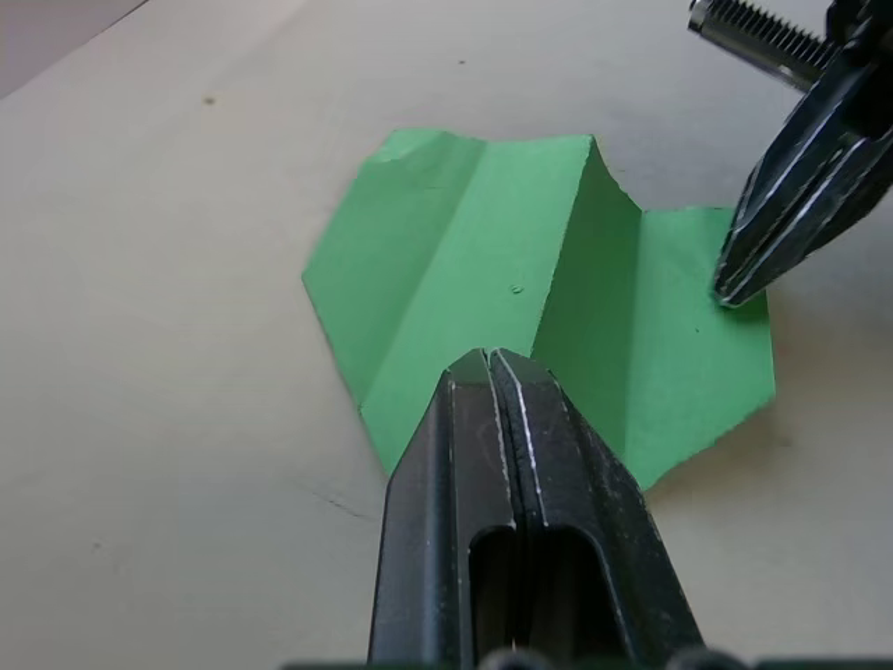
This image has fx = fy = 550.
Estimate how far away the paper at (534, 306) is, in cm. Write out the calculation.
Real span ≈ 13.6 cm
Endpoints: (309, 293), (768, 321)
Span in pixels = sqrt((768 - 309)^2 + (321 - 293)^2) = 460 px
Distance = focal length * real span / span in pixels = 550 * 13.6 / 460 = 16.3 cm
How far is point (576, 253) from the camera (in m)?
0.15
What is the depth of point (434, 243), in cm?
16.3
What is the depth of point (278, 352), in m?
0.15
